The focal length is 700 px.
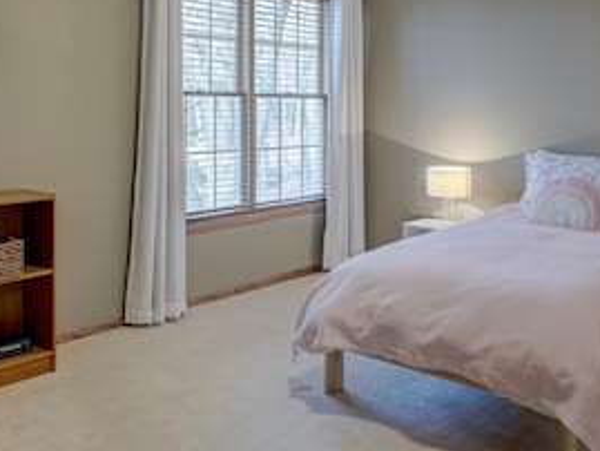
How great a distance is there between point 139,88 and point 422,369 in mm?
2328

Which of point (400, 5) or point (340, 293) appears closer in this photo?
point (340, 293)

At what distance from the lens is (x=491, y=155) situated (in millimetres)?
5023

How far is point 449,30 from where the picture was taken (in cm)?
510

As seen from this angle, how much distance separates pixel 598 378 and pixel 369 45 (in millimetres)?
3673

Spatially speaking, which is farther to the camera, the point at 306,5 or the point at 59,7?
the point at 306,5

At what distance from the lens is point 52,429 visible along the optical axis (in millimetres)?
2879

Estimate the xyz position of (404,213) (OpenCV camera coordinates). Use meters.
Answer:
(0.81, -0.12, 5.55)

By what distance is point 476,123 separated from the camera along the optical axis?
5.07m

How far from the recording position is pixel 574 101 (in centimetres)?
461

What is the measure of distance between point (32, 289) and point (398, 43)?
329 centimetres

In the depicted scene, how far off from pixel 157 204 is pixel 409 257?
1.63 m

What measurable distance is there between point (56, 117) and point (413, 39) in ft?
9.28

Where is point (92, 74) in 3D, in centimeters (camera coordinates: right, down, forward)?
(-118, -86, 386)

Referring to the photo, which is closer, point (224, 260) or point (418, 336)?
point (418, 336)

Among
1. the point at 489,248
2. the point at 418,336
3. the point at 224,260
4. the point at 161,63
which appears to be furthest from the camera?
the point at 224,260

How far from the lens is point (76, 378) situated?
3.40m

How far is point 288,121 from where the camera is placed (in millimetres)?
5162

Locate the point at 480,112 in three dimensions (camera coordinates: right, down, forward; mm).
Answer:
(1291, -824, 5029)

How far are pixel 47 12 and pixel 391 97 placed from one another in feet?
9.20

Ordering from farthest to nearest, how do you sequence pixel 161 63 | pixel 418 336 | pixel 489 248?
pixel 161 63 → pixel 489 248 → pixel 418 336

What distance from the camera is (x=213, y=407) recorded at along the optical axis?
3.10 metres

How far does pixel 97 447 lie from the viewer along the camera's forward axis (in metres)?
2.74
